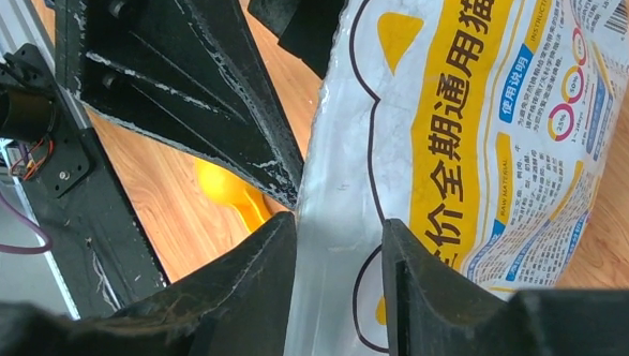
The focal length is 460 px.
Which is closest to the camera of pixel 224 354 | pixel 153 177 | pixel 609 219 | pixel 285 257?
pixel 224 354

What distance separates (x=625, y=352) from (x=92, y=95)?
15.6 cm

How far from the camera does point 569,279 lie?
360 mm

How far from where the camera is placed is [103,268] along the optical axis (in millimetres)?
542

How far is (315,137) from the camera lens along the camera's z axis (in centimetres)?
14.8

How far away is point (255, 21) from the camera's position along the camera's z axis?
1.581 feet

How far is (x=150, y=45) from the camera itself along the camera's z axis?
0.143 meters

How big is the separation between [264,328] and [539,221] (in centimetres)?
16.0

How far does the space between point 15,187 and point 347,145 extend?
0.592 m

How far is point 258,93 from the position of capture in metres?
0.134

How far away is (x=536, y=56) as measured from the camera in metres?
0.190

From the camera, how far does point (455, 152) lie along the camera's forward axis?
174mm

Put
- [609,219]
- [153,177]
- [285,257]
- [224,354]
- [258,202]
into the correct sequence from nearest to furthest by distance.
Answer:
[224,354] < [285,257] < [609,219] < [258,202] < [153,177]

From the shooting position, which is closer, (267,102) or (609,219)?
(267,102)

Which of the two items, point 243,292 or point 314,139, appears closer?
point 243,292

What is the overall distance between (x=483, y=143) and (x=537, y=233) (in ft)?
0.226

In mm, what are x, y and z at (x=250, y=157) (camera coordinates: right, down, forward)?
(-21, -7, 156)

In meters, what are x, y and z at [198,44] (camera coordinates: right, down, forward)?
(-0.033, -0.039, 0.136)

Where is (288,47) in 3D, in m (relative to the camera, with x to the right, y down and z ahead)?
(-0.011, -0.058, 0.206)

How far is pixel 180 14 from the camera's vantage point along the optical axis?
0.432 feet

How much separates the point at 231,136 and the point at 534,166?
134 mm

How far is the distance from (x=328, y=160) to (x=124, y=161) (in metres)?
0.454

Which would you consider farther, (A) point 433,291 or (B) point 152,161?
(B) point 152,161
